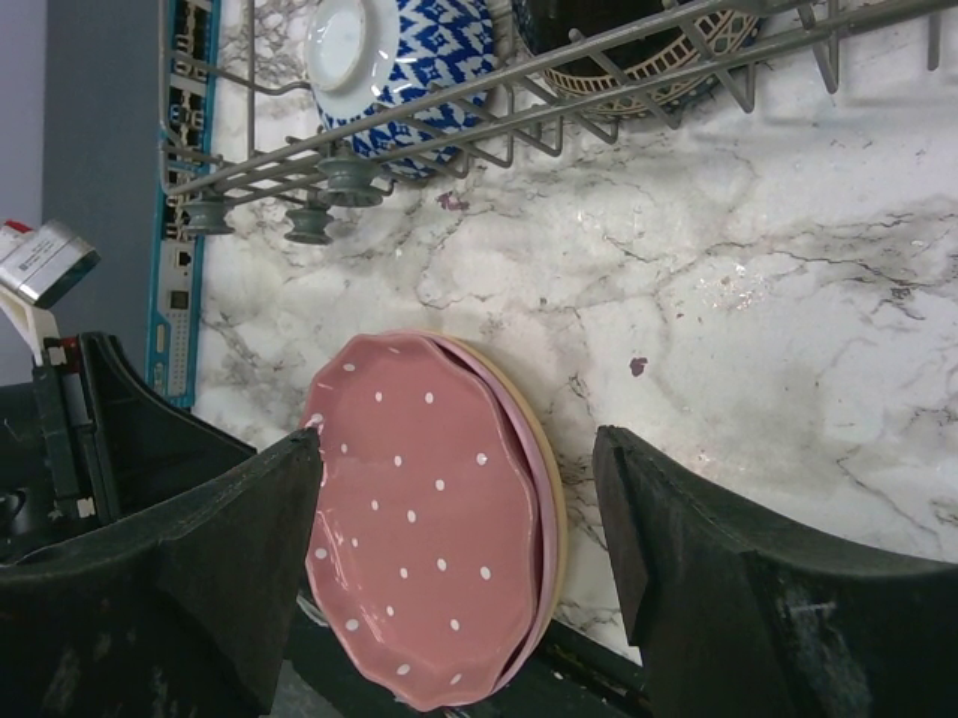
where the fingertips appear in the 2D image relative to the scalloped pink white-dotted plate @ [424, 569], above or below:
Above.
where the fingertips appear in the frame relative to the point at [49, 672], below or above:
Above.
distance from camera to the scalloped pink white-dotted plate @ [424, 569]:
317 mm.
